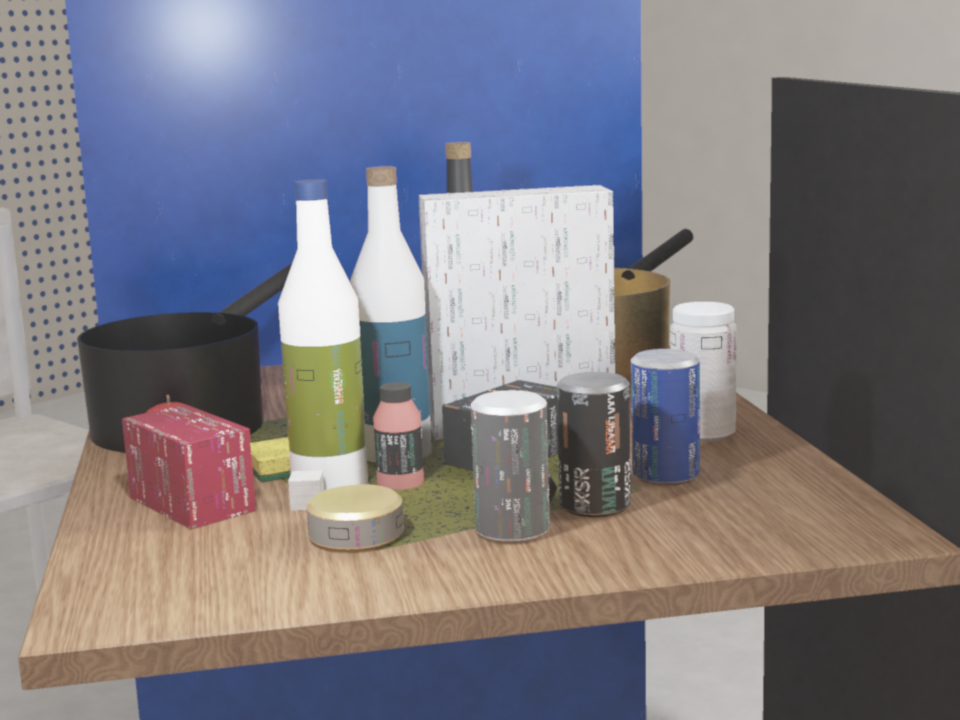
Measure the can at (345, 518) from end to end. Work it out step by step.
True size ≈ 8.3 cm
Opposite edges: (307, 521), (402, 515)
Apparent size = √((402 - 307)² + (521 - 515)²) = 95 px
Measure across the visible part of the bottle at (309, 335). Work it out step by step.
True size ≈ 7.4 cm
Opposite edges: (281, 337), (359, 332)
Apparent size = √((359 - 281)² + (337 - 332)²) = 78 px
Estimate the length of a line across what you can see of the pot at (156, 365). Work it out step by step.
True size ≈ 19.2 cm
Opposite edges: (82, 376), (258, 351)
Apparent size = √((258 - 82)² + (376 - 351)²) = 178 px
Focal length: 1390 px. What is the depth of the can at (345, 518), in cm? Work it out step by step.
Distance from the camera = focal length · true size / apparent size = 1390 · 8.3 / 95 = 121.4 cm
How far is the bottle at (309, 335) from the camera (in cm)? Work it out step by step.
Distance from the camera = focal length · true size / apparent size = 1390 · 7.4 / 78 = 131.9 cm
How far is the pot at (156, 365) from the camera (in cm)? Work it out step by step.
Distance from the camera = focal length · true size / apparent size = 1390 · 19.2 / 178 = 149.9 cm
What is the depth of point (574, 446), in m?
1.254
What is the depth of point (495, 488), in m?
1.199
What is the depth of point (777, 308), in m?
1.968
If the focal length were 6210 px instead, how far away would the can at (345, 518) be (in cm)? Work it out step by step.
Distance from the camera = focal length · true size / apparent size = 6210 · 8.3 / 95 = 542.6 cm
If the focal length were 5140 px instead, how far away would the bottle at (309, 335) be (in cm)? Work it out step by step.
Distance from the camera = focal length · true size / apparent size = 5140 · 7.4 / 78 = 487.6 cm
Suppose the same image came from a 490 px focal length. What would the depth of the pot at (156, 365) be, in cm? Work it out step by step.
Distance from the camera = focal length · true size / apparent size = 490 · 19.2 / 178 = 52.9 cm
